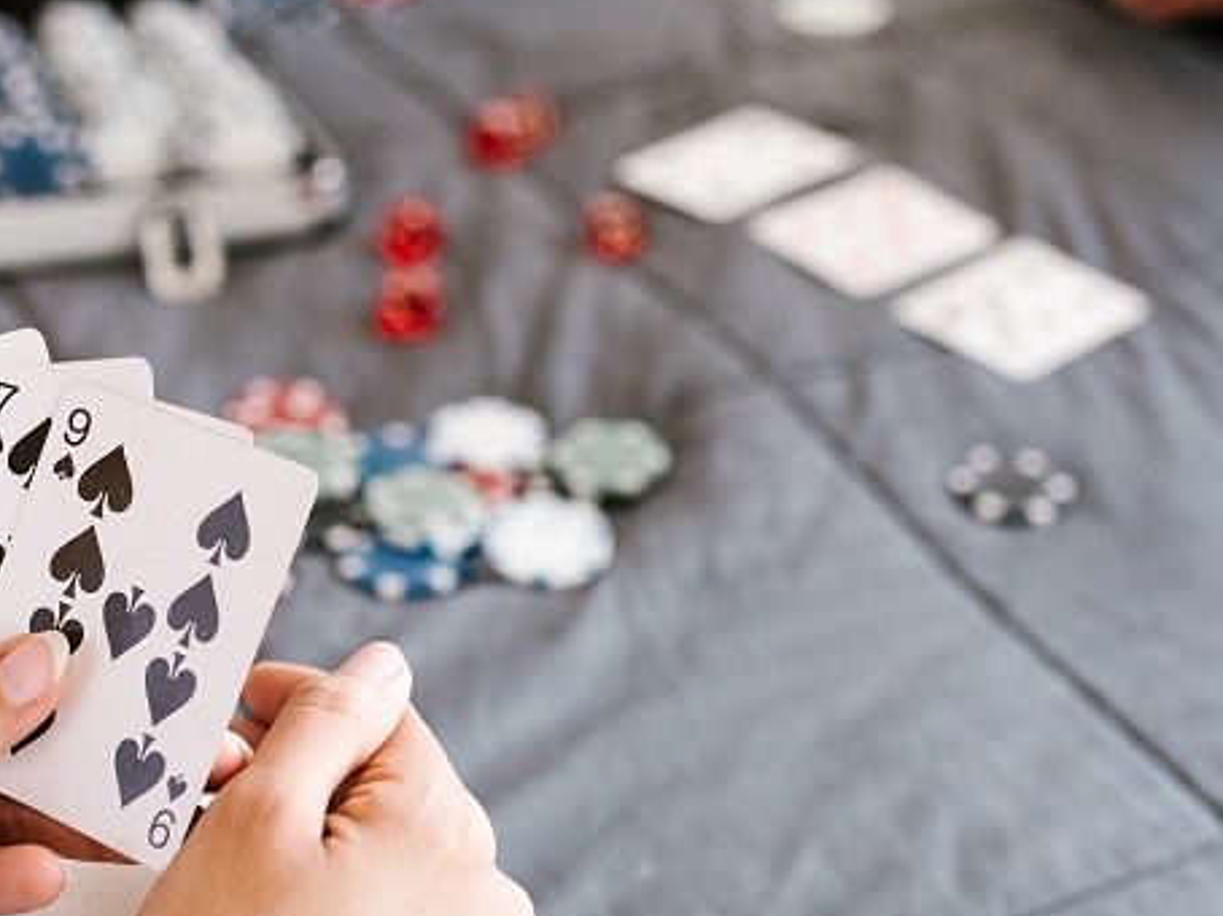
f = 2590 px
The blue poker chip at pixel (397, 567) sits 69.7 cm from the camera.
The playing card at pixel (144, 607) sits 51.9 cm from the camera.
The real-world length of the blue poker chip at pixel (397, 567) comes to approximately 3.9 cm.
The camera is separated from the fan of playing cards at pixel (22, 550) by 52.8 cm.
